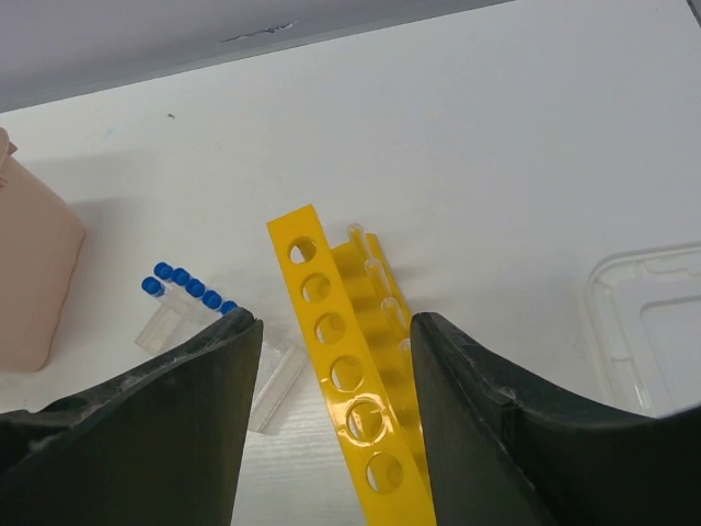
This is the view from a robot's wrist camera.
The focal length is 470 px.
Imagine wiping the image blank with a sideways stroke beginning at the left border. Does the lid at pixel x=698, y=307 vanish ahead of the centre point?
no
Suppose two copies of the lid at pixel x=698, y=307 slid sideways at the same speed in opposite directions. Which way, left or right, is the one that exits the photo first going?
right
